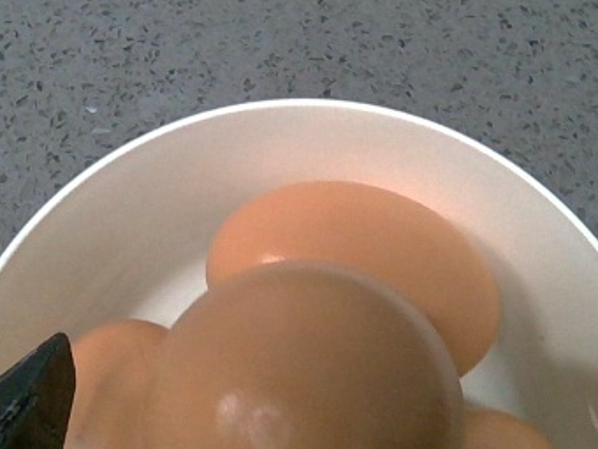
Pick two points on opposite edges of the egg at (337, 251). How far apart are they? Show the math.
Real span ≈ 5.2 cm
Endpoints: (232, 214), (499, 308)
Span in the image = √((499 − 232)² + (308 − 214)²) = 283 px
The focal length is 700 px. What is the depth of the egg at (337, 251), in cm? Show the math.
Distance = focal length × real span ÷ span in the image = 700 × 5.2 ÷ 283 = 12.9 cm
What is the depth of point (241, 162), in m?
0.133
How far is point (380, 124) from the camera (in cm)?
13.0
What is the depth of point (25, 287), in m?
0.121
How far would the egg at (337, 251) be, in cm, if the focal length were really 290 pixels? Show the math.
Distance = focal length × real span ÷ span in the image = 290 × 5.2 ÷ 283 = 5.3 cm
